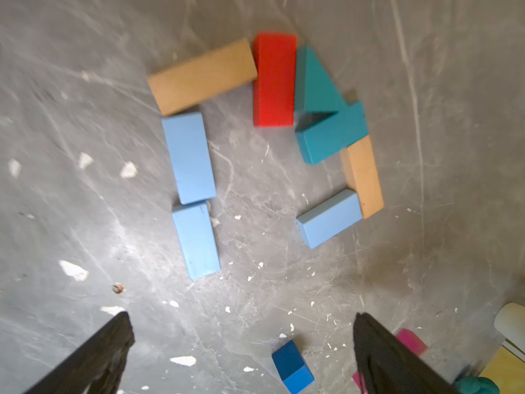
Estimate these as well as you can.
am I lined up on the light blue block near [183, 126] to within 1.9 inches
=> No.
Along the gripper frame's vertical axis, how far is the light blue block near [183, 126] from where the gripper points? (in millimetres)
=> up by 58
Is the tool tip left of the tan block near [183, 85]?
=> No.
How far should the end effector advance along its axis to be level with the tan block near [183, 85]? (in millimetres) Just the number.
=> 110
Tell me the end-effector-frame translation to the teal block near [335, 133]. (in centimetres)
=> right by 8, up by 5, forward by 13
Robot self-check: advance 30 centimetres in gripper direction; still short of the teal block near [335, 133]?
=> No.
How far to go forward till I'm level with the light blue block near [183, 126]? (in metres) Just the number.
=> 0.10
